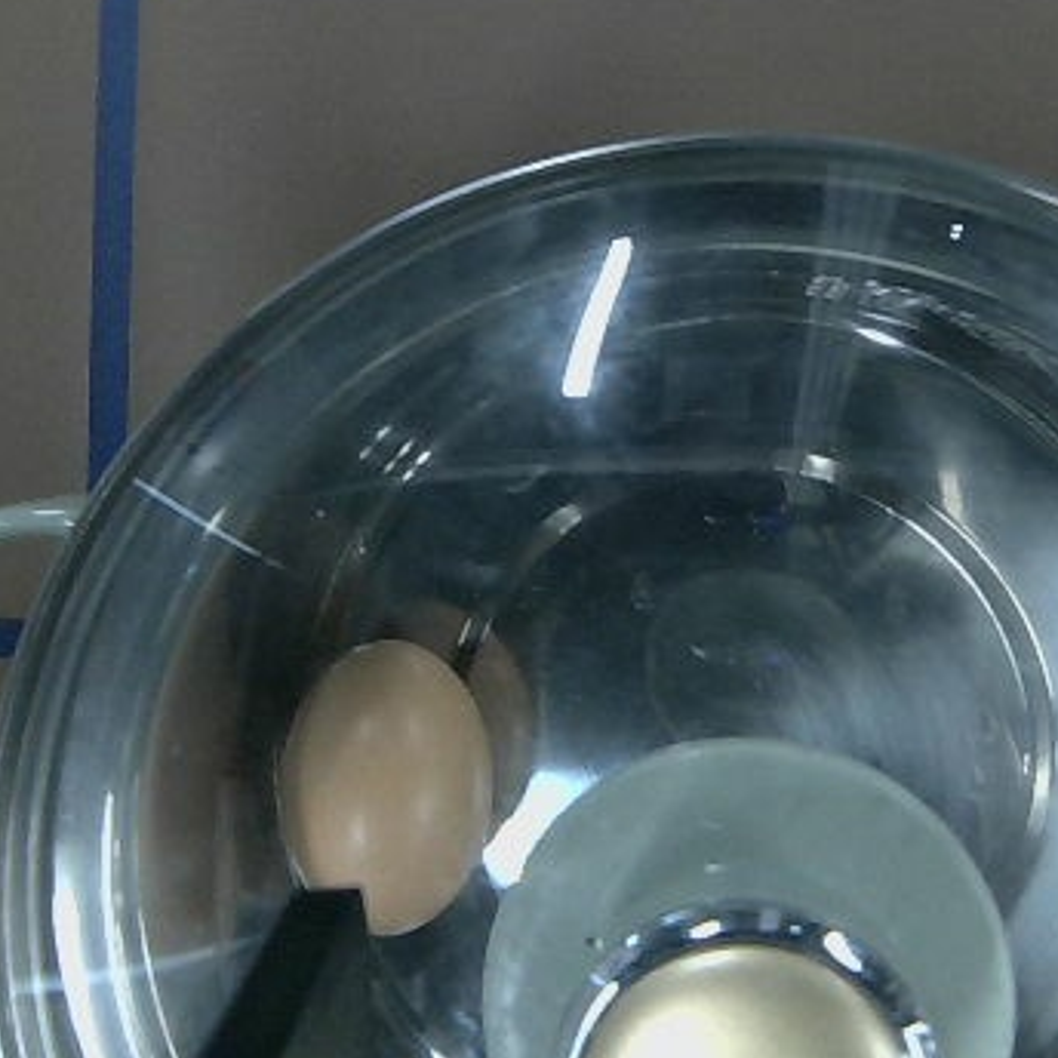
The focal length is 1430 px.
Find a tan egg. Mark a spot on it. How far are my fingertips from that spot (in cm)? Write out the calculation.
Where the fingertips would meet: at (791, 912), depth ≈ 16.0 cm
Tan egg: at (382, 773), depth ≈ 27.8 cm
Forward = object depth - fingertip depth = 27.8 - 16.0 = 11.8 cm
Right of the fingertips ≈ -7.1 cm
Down from the fingertips ≈ 1.5 cm
Straight-line distance = sqrt(forward^2 + right^2 + down^2) = sqrt(11.8^2 + (-7.1)^2 + 1.5^2) = 13.9 cm
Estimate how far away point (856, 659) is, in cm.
31.4
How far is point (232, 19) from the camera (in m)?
0.358
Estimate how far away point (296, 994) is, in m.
0.124
